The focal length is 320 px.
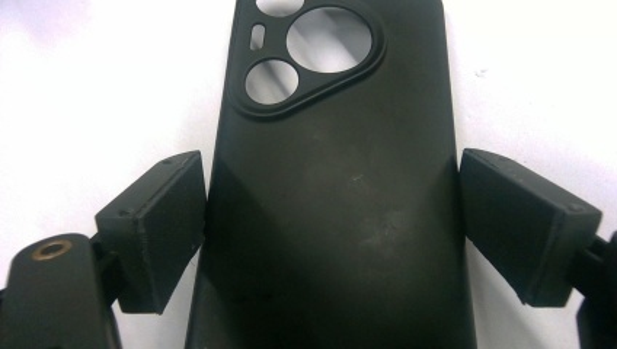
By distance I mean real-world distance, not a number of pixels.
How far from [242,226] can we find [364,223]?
0.033 meters

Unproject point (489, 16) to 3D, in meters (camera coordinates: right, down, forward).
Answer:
(0.072, -0.062, 0.124)

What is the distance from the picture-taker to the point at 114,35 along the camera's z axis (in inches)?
5.24

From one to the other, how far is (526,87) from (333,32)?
72 millimetres

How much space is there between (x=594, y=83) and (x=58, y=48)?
0.209 metres

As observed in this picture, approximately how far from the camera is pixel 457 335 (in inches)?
2.87

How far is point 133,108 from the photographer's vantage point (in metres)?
0.120

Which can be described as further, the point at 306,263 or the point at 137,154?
the point at 137,154

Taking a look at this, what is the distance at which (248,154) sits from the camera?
92 mm

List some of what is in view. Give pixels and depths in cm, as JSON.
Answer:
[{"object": "black phone case", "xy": [335, 202], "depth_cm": 8.5}]

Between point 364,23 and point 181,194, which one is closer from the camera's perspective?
point 181,194

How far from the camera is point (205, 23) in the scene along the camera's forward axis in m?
0.131

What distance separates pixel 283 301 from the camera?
3.11 inches

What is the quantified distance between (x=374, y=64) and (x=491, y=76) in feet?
0.164

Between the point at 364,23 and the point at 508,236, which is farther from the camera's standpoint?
the point at 364,23

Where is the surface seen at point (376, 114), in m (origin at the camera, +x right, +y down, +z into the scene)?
(0.020, -0.018, 0.092)

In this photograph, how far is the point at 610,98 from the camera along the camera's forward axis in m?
0.109

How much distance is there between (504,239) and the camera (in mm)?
72
